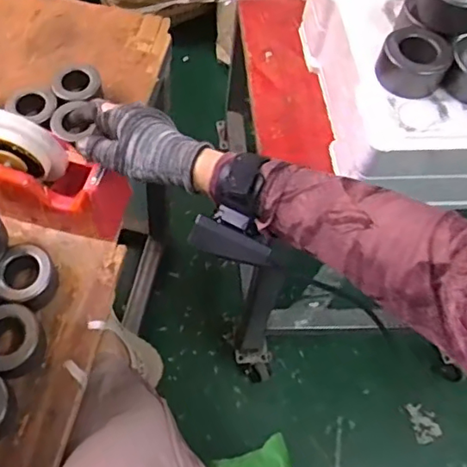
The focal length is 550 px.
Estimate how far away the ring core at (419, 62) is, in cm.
52.5
